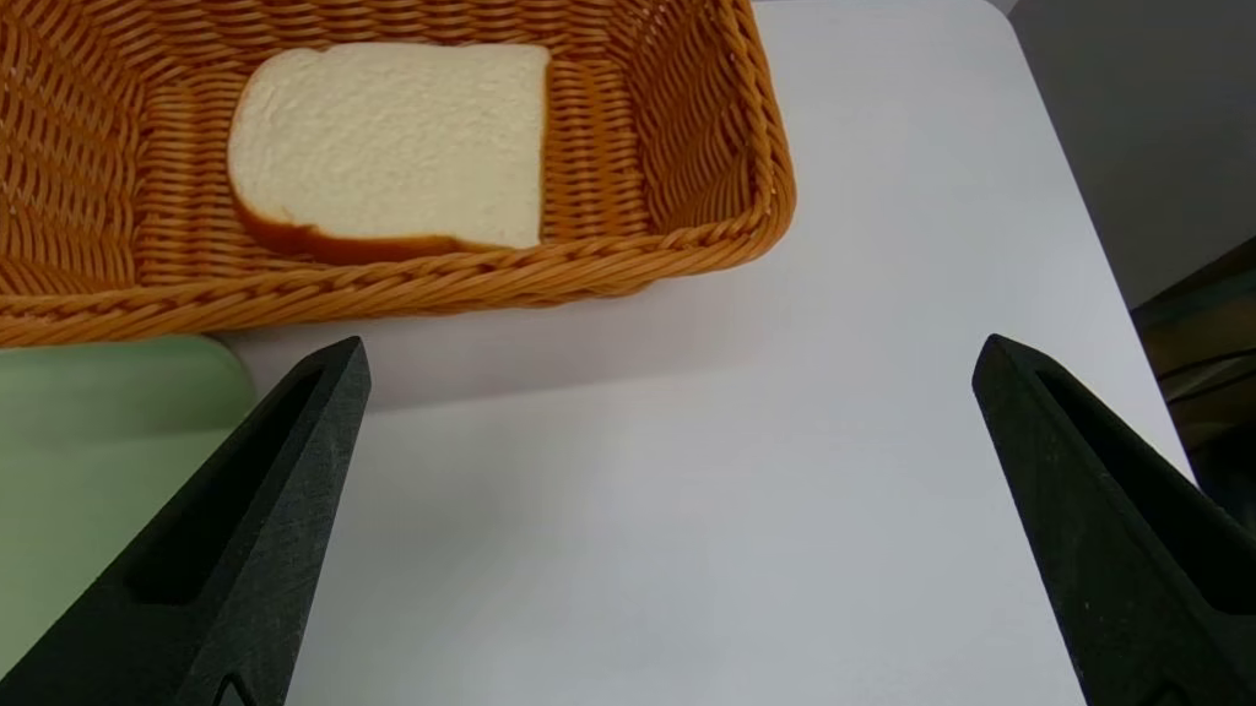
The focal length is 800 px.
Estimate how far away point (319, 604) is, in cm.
30.5
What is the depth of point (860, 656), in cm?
31.6
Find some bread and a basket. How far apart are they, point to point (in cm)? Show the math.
Bread: pixel (389, 131), depth ≈ 33.6 cm
Basket: pixel (72, 242), depth ≈ 30.7 cm
Difference in the image plane ≈ 12.7 cm
Depth difference = 33.6 - 30.7 = 2.9 cm
Total distance = sqrt(difference in the image plane^2 + depth difference^2) = sqrt(12.7^2 + 2.9^2) = 13.0 cm
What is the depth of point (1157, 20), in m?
0.53
